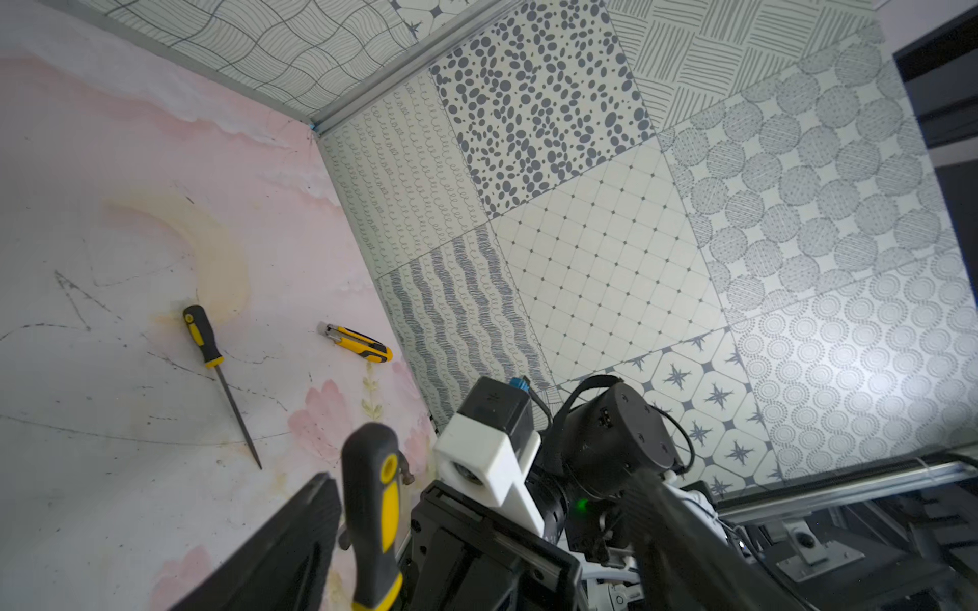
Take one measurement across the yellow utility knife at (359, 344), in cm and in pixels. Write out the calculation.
True size ≈ 14.3 cm
Opposite edges: (320, 324), (391, 360)
Apparent size = sqrt((391 - 320)^2 + (360 - 324)^2) = 80 px
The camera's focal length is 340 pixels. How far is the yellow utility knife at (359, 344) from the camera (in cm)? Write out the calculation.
Distance from the camera = focal length * true size / apparent size = 340 * 14.3 / 80 = 60.8 cm
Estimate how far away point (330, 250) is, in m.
0.620
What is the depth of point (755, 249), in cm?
60.3
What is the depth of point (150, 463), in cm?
29.0
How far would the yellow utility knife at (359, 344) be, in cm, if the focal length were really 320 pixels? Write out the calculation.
Distance from the camera = focal length * true size / apparent size = 320 * 14.3 / 80 = 57.2 cm
